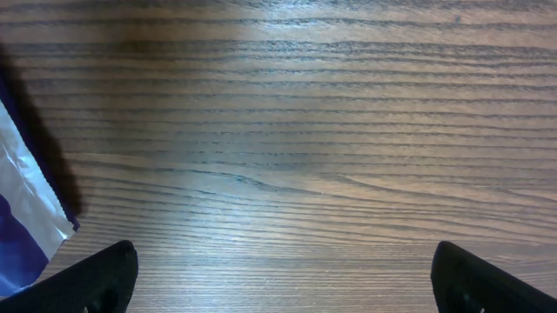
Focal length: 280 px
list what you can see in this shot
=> A wood-grain surface, part of a purple and silver-white packet at the left edge, and two black gripper fingers at the bottom.
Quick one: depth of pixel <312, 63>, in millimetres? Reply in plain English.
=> 149 millimetres, roughly.
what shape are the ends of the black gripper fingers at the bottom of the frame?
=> blunt and rounded
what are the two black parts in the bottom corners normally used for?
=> gripping and picking up objects
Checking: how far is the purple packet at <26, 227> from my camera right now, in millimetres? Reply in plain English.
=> 122 millimetres or so.
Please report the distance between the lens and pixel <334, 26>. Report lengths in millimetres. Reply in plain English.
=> Estimated at 142 millimetres.
